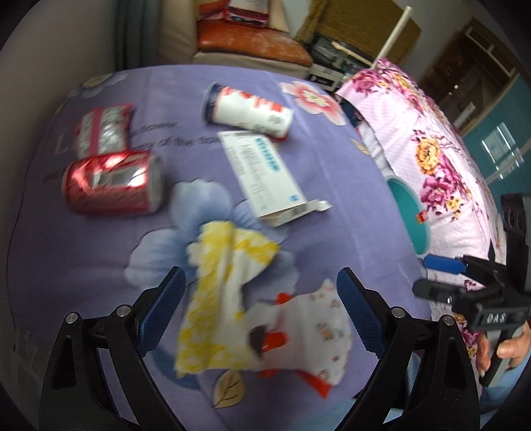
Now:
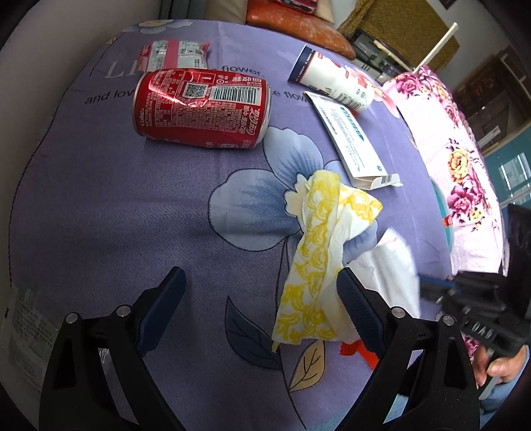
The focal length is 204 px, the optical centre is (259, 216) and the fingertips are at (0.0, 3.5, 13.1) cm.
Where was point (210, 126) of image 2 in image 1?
[114, 206]
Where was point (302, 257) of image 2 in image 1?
[195, 304]
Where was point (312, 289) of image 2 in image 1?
[199, 331]
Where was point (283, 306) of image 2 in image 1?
[179, 344]
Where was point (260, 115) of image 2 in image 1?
[143, 192]
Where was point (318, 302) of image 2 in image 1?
[212, 340]
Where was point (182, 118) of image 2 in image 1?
[96, 203]
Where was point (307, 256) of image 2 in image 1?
[199, 302]
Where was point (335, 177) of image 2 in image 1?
[225, 226]
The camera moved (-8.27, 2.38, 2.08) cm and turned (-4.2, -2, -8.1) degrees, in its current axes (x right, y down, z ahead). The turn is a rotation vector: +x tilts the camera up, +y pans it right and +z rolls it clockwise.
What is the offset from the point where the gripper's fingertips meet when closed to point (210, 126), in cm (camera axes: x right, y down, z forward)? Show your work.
In image 1: (114, 206)
Lens distortion: too large to triangulate
Depth ~ 12.3 cm
Right of the camera ~ -3.2 cm
Down from the camera ~ -5.9 cm
From the fingertips = (right, down, depth) - fingertips = (-3.2, -5.9, 12.3) - (0.0, 3.5, 13.1) = (-3.2, -9.4, -0.8) cm
Between the fingers? no
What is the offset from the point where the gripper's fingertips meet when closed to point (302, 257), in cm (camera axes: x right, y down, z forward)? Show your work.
In image 1: (195, 304)
Lens distortion: too large to triangulate
Depth ~ 12.8 cm
Right of the camera = (x - centre x) * depth / focal length = (302 - 259) * 12.8 / 204 = 2.7 cm
Down from the camera = (y - centre y) * depth / focal length = (257 - 216) * 12.8 / 204 = 2.6 cm
From the fingertips = (right, down, depth) - fingertips = (2.7, 2.6, 12.8) - (0.0, 3.5, 13.1) = (2.7, -0.9, -0.3) cm
Between the fingers? maybe
